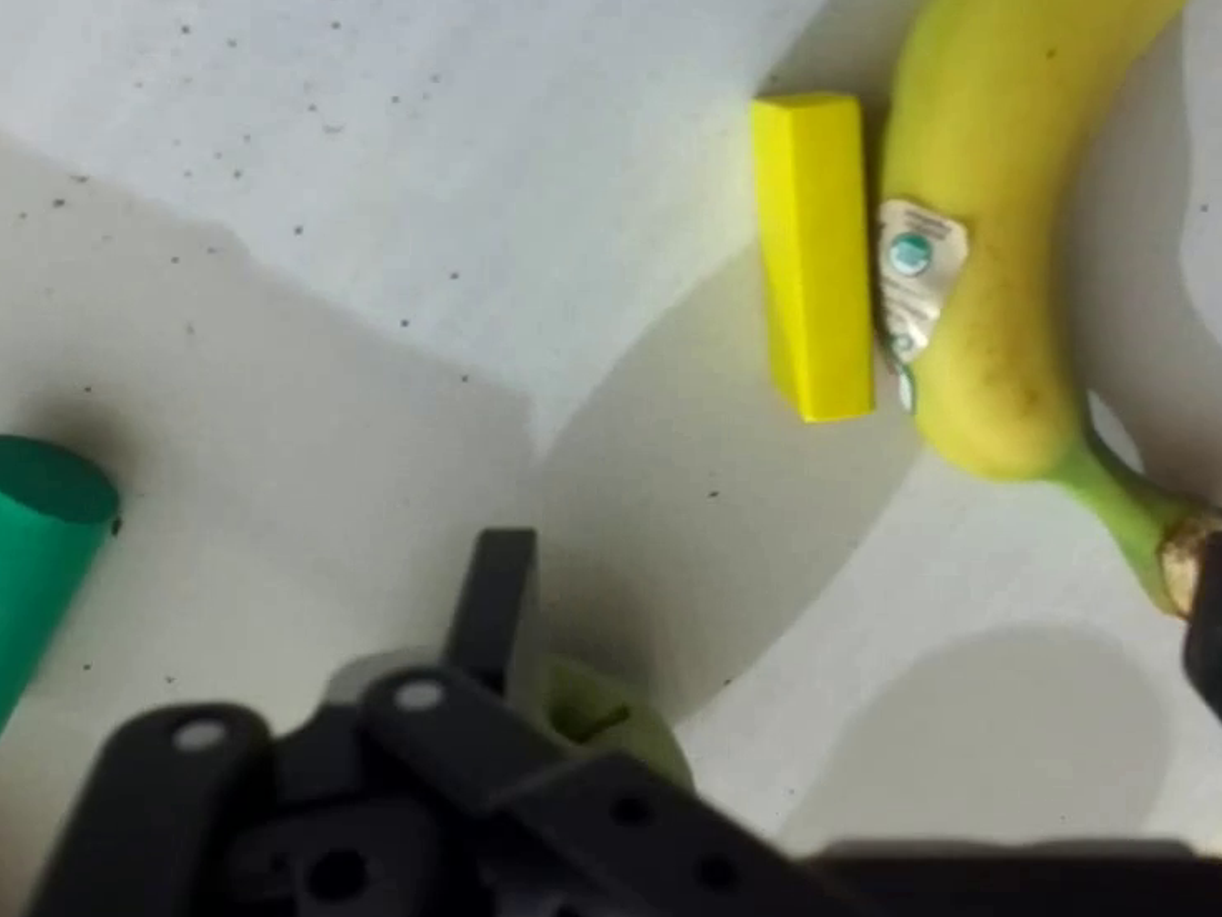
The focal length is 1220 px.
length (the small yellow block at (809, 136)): 6.2 centimeters.
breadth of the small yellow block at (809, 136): 2.1 centimeters.
